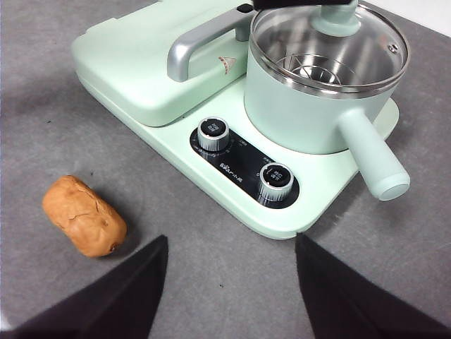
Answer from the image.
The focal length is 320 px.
Left/right direction to push the potato @ <72, 206> to the mint-green steamer pot @ <304, 97>: right.
Gripper direction (vertical, image) to get closer to the mint-green steamer pot @ <304, 97>: up.
the on-screen vertical direction for getting the mint-green steamer pot @ <304, 97> to the potato @ <72, 206> is down
